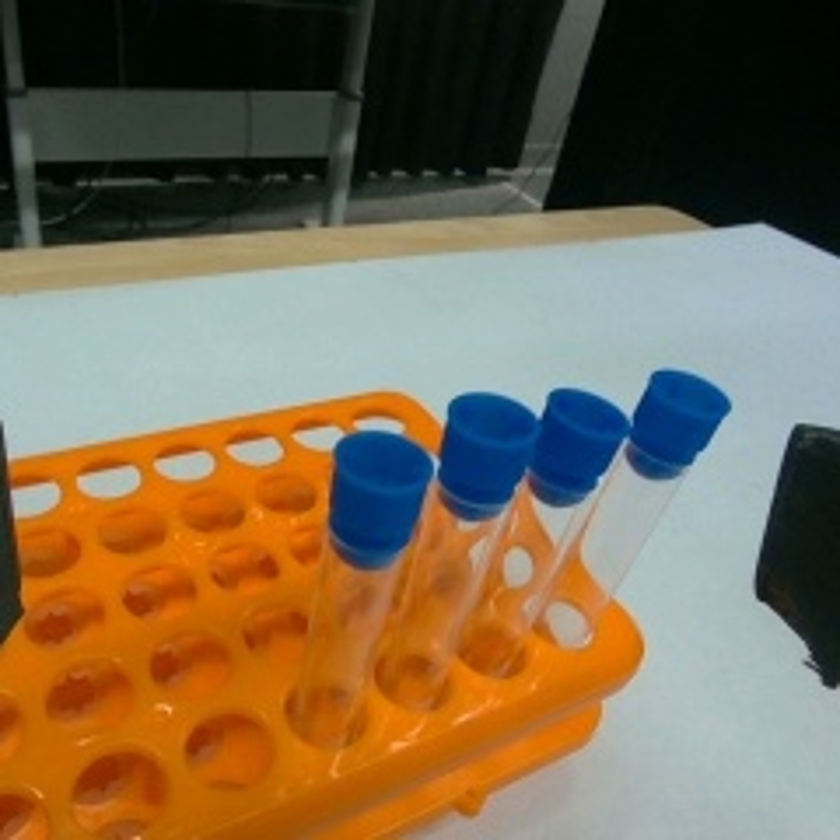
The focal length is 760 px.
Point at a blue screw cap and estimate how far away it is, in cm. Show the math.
Location: (586, 425)
Edges: (557, 506), (594, 397)
Size in pixels = sqrt((594 - 557)^2 + (506 - 397)^2) = 115 px
Physical size ≈ 2.3 cm
Depth = focal length * physical size / size in pixels = 760 * 2.3 / 115 = 15.2 cm
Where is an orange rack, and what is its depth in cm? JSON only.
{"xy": [117, 736], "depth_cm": 15.3}
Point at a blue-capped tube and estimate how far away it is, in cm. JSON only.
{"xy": [383, 467], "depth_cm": 12.2}
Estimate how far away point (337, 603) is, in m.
0.136
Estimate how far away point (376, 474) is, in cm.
12.1
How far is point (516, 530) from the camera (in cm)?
16.1
